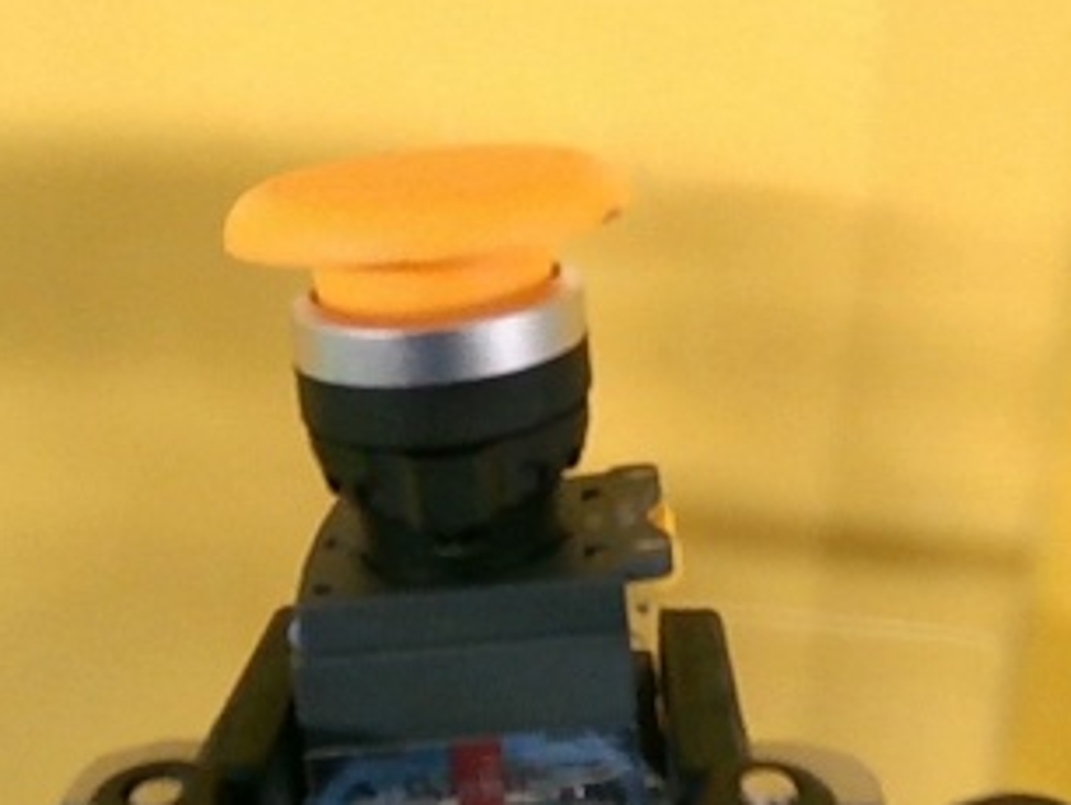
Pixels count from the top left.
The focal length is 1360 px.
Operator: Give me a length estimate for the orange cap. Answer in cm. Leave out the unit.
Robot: 3.5
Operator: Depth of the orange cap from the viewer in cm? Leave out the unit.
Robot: 12.7
